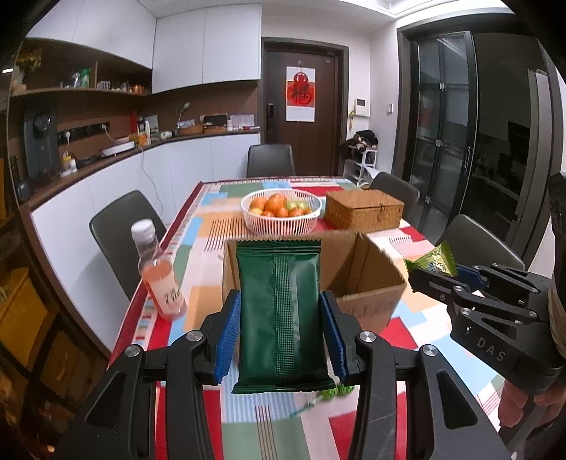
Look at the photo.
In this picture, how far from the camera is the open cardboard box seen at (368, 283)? I'd estimate 13.8 in.
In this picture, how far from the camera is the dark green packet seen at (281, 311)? I'd estimate 4.4 in.
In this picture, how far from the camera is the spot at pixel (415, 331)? I'd estimate 13.4 in.
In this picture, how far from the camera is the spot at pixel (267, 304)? I'd estimate 4.5 in.
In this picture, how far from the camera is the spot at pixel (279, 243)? I'd estimate 5.1 in.
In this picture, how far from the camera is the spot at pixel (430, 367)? I'd estimate 2.1 in.
